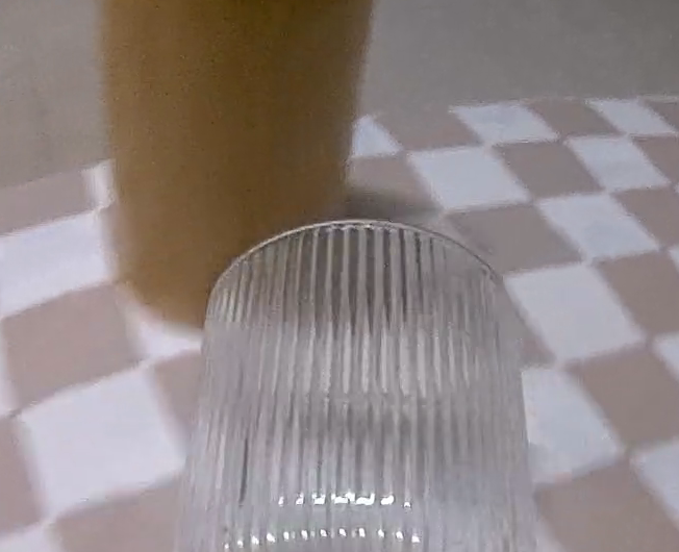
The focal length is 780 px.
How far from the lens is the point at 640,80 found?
2.009ft

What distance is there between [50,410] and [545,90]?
46.2 cm

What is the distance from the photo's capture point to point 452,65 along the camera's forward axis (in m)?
0.571

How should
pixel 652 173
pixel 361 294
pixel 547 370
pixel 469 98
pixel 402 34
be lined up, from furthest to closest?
pixel 402 34 → pixel 469 98 → pixel 652 173 → pixel 547 370 → pixel 361 294

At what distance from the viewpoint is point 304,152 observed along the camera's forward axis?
203 millimetres

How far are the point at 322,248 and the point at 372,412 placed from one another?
3.9 centimetres

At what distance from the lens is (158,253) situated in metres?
0.221

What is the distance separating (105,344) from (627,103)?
0.976ft

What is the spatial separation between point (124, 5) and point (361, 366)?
104 millimetres

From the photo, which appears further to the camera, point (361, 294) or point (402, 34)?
point (402, 34)

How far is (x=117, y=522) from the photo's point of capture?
7.22 inches

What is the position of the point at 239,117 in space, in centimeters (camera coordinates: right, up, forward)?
(-2.4, 4.0, 18.7)

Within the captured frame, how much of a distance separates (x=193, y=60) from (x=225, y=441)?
0.090 meters

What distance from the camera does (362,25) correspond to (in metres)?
0.194

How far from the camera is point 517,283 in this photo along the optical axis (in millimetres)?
268

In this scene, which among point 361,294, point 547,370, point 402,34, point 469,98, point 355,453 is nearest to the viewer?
point 355,453

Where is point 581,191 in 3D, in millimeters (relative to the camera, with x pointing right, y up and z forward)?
(100, 40, 318)

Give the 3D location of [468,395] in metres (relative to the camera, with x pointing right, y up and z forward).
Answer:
(0.025, -0.023, 0.147)

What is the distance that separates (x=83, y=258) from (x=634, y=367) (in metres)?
0.186

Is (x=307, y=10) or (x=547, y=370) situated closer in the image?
(x=307, y=10)

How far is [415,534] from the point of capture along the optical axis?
12.8 cm

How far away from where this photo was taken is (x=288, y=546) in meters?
0.127

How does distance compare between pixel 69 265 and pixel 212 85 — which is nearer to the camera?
pixel 212 85
